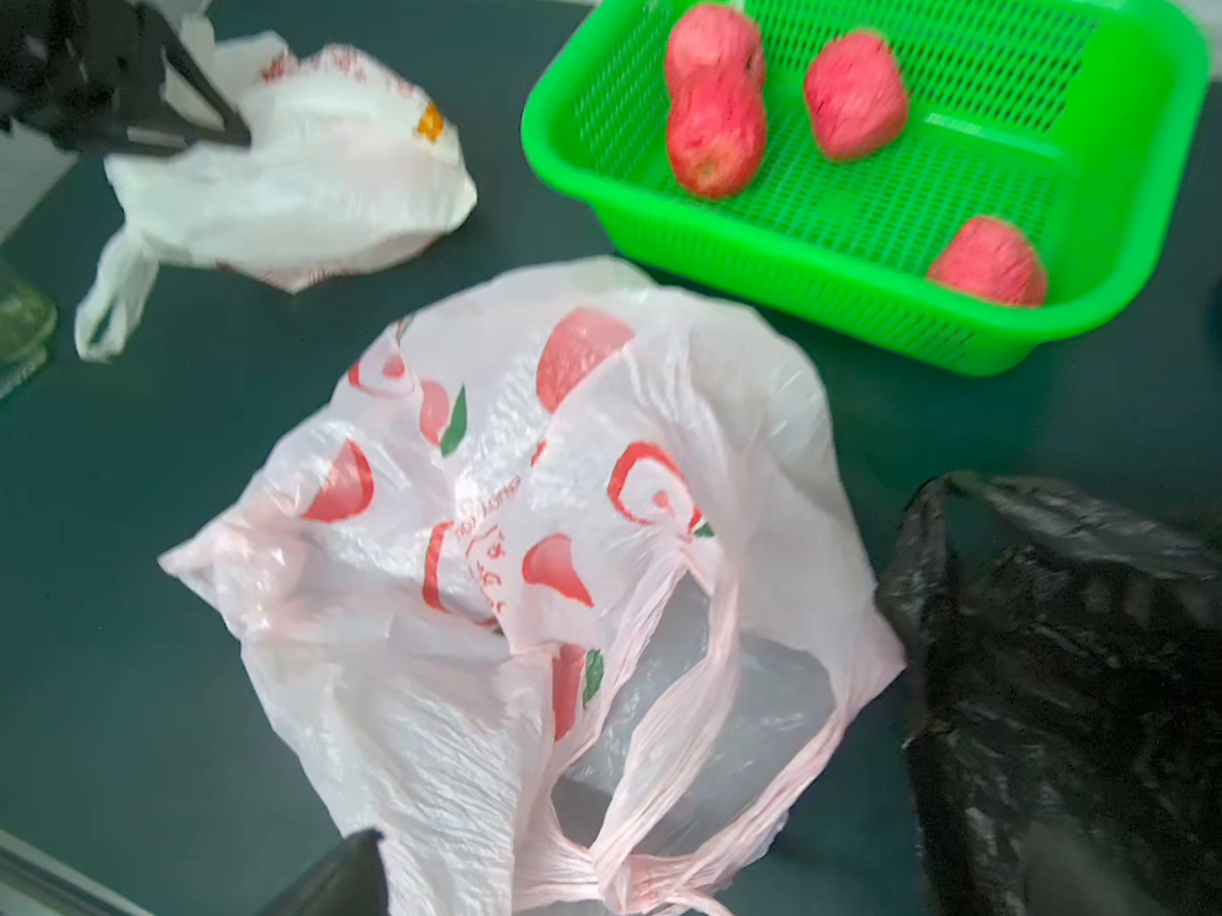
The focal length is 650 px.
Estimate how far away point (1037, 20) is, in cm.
43.0
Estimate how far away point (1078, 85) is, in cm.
44.6
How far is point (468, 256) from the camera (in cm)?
50.4
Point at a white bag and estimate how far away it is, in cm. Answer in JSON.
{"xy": [312, 184], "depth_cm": 43.4}
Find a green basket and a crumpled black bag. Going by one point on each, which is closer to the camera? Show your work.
Green basket: at (1159, 82), depth ~ 39.2 cm
Crumpled black bag: at (1159, 736), depth ~ 31.4 cm
Comparison: 31.4 < 39.2
Closer to the camera: crumpled black bag
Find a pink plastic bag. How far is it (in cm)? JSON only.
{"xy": [503, 534], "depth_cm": 29.1}
